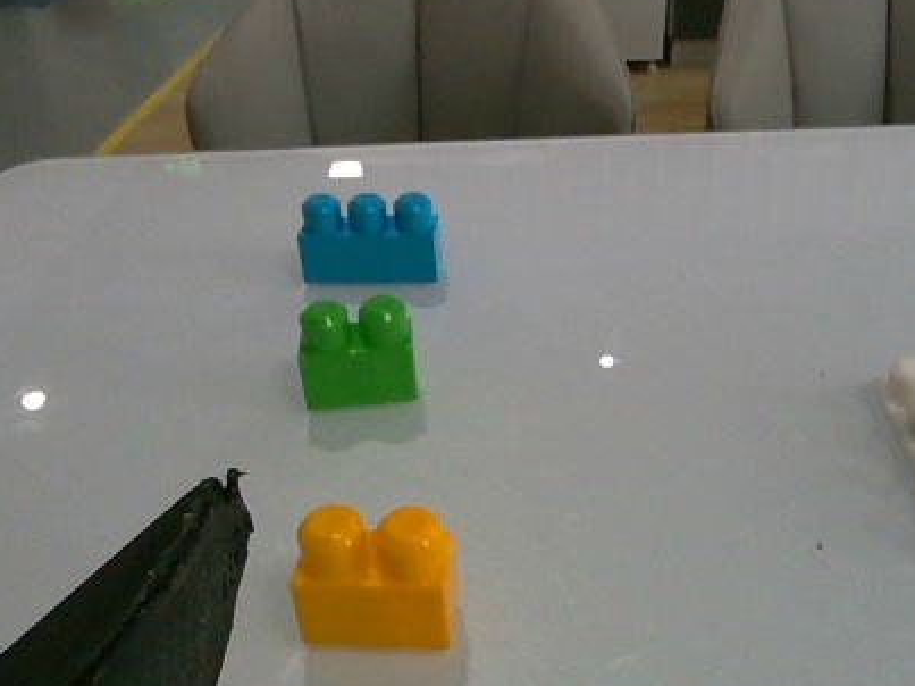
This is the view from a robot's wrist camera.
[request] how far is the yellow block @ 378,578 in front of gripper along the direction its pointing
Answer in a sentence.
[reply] In the pointing direction, the distance still to close between the jaws and the yellow block @ 378,578 is 179 millimeters.
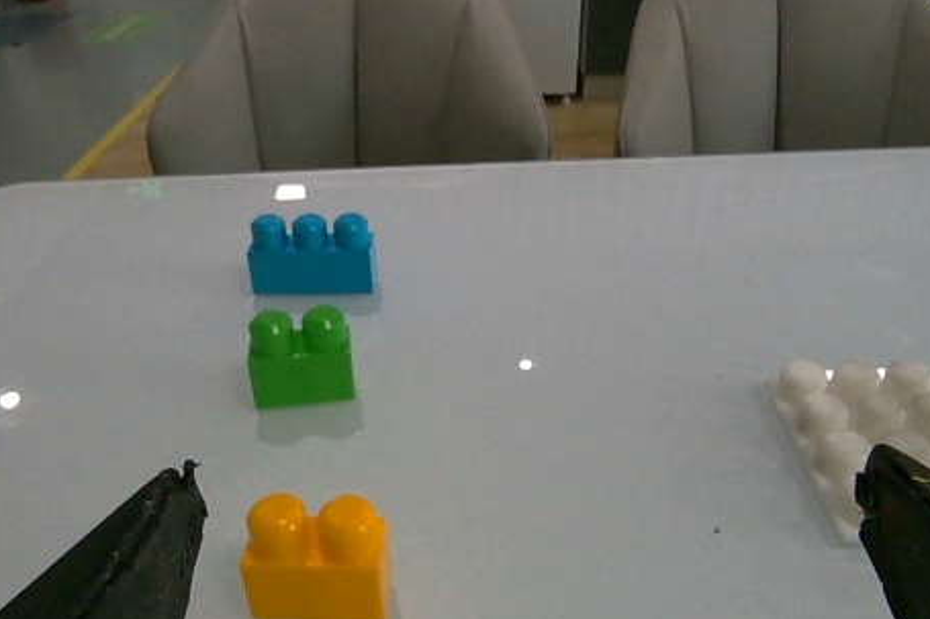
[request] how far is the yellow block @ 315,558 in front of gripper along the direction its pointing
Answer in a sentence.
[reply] In the pointing direction, the distance still to close between the jaws and the yellow block @ 315,558 is 179 millimeters.
